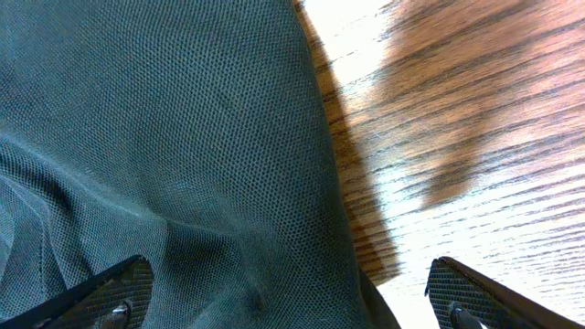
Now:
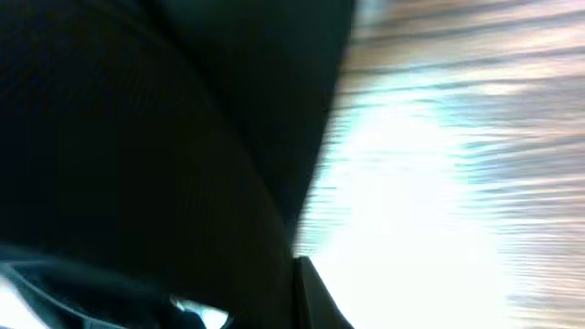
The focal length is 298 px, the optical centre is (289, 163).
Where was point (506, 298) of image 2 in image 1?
out of view
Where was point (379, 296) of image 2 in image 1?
out of view
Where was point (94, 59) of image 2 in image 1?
out of view
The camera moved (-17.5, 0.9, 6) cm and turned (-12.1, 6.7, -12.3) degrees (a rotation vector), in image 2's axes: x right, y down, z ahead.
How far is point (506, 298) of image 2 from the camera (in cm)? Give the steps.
Match in image 1: out of view, so can't triangulate
Depth by eye ≈ 14.7 cm
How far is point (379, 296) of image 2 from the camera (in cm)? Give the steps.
Match in image 1: out of view, so can't triangulate
Depth by eye ≈ 17.5 cm
